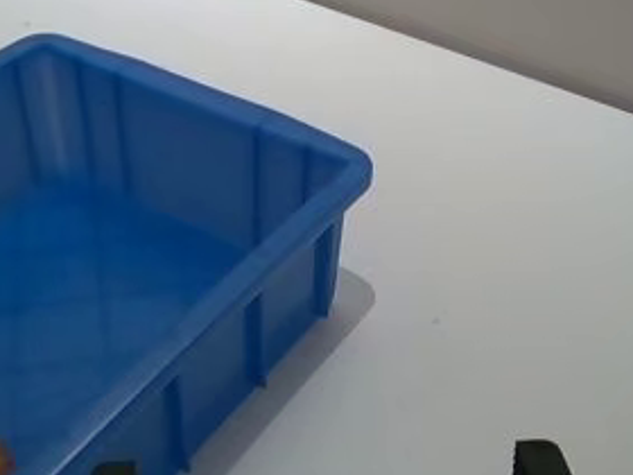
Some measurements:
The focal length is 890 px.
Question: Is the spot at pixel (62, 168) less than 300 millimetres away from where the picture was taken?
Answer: No.

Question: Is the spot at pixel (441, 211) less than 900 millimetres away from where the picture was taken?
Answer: Yes.

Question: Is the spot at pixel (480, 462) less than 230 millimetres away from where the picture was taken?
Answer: No.

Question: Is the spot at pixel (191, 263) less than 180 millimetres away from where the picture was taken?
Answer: No.

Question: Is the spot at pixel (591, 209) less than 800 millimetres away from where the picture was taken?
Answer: Yes.

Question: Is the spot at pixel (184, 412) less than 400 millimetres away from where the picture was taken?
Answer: Yes.

